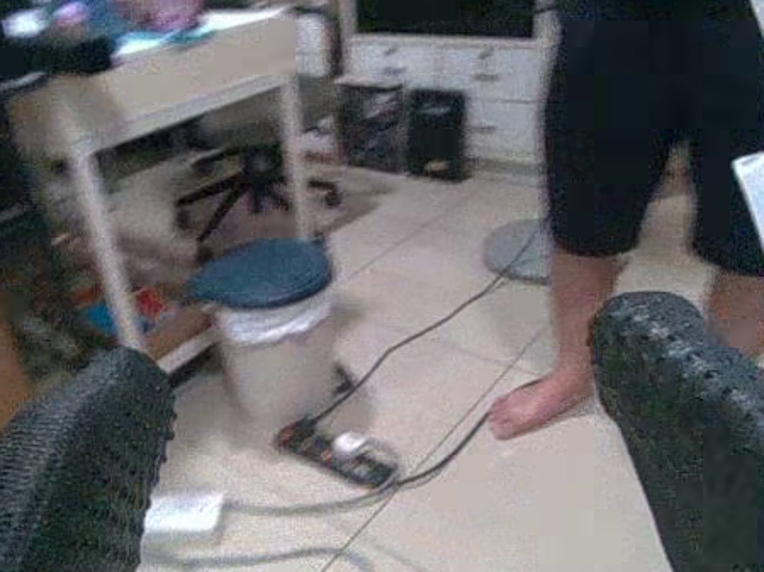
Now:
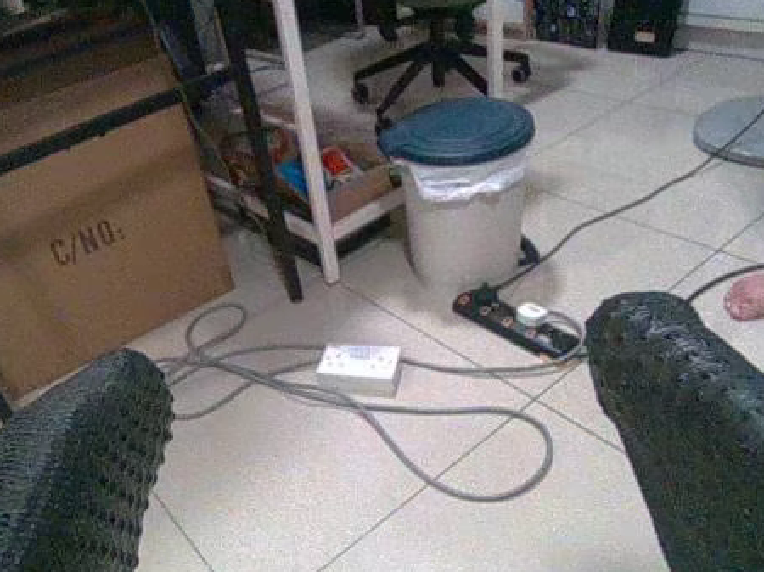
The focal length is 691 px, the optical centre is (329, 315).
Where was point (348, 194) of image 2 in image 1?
[163, 335]
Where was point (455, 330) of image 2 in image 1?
[276, 468]
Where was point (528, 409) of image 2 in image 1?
[351, 546]
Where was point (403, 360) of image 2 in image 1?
[226, 506]
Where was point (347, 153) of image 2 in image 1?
[164, 290]
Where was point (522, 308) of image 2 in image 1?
[339, 440]
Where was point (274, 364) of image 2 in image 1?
hidden
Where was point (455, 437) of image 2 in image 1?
out of view
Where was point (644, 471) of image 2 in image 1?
on the gripper
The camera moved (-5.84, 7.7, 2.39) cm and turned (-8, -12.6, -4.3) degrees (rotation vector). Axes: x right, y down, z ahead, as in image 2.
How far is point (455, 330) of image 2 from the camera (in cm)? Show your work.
Same point in image 1: (276, 468)
Lens distortion: small
Corrected for the turn = (276, 468) rotated by (8, 12.6, 4.3) degrees = (421, 371)
Disparity in y = 371 - 330 = 41 px
Pixels from centre = 371 - 315 = 56 px
Depth = (focal length * move down - pixels from centre * move ahead) / disparity = (691 * 7.7 - 56 * 2.39) / 41 = (5320.7 - 133.84) / 41 = 5186.86 / 41 = 126.5 cm
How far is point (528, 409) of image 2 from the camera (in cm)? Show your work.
Same point in image 1: (351, 546)
Lens distortion: small
Corrected for the turn = (351, 546) rotated by (8, 12.6, 4.3) degrees = (489, 454)
Disparity in y = 454 - 409 = 45 px
Pixels from centre = 454 - 315 = 139 px
Depth = (focal length * move down - pixels from centre * move ahead) / disparity = (691 * 7.7 - 139 * 2.39) / 45 = (5320.7 - 332.21) / 45 = 4988.49 / 45 = 110.9 cm
